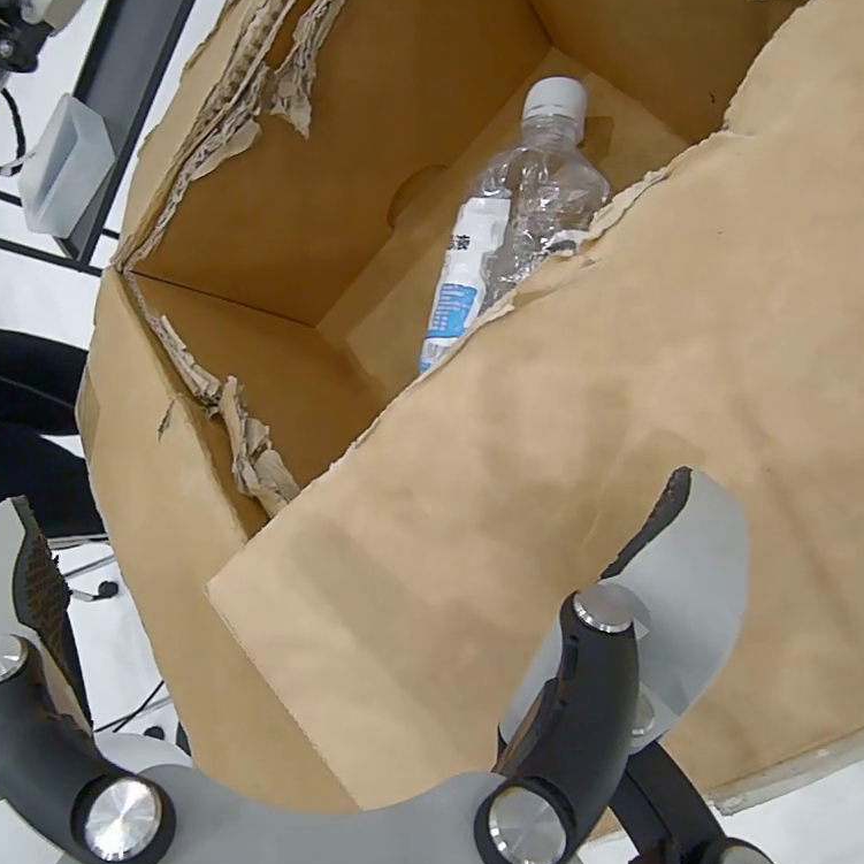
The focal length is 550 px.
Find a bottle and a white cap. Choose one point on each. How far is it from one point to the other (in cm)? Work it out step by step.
Bottle: pixel (537, 197), depth ≈ 25.4 cm
White cap: pixel (552, 96), depth ≈ 25.9 cm
Gap across the image ≈ 5.4 cm
Depth gap = 25.9 - 25.4 = 0.5 cm
Total distance = √(gap across the image² + depth gap²) = √(5.4² + 0.5²) = 5.4 cm
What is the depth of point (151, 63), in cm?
110.7
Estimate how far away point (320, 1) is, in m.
0.219
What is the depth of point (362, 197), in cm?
32.3
